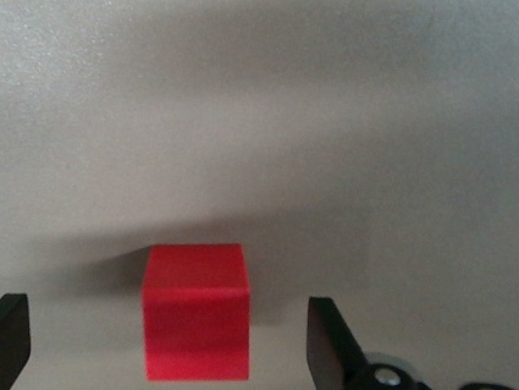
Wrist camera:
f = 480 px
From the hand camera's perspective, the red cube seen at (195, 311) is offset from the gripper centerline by 1.5 centimeters up.
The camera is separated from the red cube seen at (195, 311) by 14.1 centimeters.
